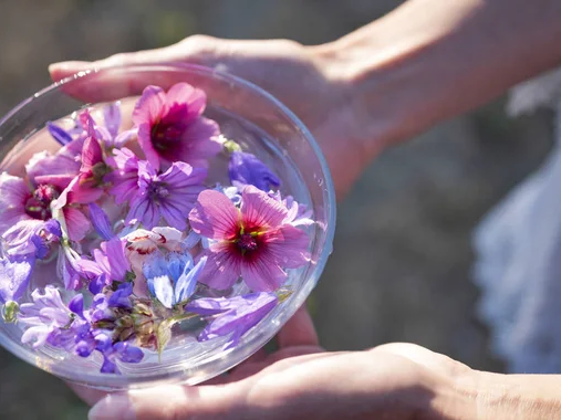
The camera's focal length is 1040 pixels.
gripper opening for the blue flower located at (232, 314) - 20 millimeters
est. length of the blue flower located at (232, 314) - 40 millimeters
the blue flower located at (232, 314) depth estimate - 457 millimeters
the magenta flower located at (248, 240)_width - 55 millimeters
